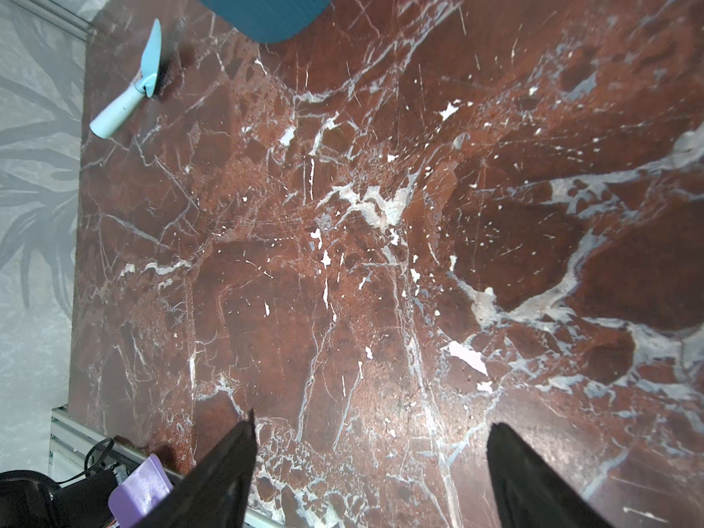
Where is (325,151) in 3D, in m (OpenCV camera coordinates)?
(-0.023, -0.093, 0.265)

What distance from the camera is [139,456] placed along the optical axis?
41.0cm

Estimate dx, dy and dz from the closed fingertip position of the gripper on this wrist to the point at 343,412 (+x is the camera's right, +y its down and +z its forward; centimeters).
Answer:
(-1.1, 6.1, 14.5)

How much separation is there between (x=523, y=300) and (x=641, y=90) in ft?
0.393

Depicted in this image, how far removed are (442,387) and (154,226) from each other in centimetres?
42.1

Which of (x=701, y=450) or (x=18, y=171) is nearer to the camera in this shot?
(x=701, y=450)

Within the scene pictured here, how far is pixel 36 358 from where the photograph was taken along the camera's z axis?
1.928 feet

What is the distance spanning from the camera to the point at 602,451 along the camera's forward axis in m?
0.149

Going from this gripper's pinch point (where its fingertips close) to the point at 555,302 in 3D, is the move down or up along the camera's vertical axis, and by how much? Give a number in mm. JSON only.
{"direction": "up", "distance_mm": 30}

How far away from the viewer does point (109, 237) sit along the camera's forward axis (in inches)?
19.86

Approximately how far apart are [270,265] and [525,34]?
259mm

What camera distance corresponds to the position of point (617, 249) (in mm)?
150

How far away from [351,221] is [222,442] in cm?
18.4

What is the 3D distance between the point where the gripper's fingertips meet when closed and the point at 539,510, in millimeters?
48

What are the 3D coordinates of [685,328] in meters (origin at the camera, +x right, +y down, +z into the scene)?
(0.162, 0.029, 0.134)

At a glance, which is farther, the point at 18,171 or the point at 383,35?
the point at 18,171

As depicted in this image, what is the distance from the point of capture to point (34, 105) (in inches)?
23.99

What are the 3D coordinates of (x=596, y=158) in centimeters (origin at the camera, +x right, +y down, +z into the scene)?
(13.6, -5.5, 15.8)

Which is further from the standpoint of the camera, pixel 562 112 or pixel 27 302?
pixel 27 302

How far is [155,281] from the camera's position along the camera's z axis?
416mm

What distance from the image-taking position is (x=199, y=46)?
0.389m

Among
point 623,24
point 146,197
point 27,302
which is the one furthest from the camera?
point 27,302

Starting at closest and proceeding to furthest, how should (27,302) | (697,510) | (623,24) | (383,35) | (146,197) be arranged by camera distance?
(697,510) < (623,24) < (383,35) < (146,197) < (27,302)

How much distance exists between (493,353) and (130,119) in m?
0.592

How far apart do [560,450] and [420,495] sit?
0.096 metres

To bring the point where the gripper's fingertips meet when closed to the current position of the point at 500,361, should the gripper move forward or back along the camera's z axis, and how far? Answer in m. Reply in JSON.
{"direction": "forward", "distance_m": 0.084}

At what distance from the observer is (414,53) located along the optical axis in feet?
0.733
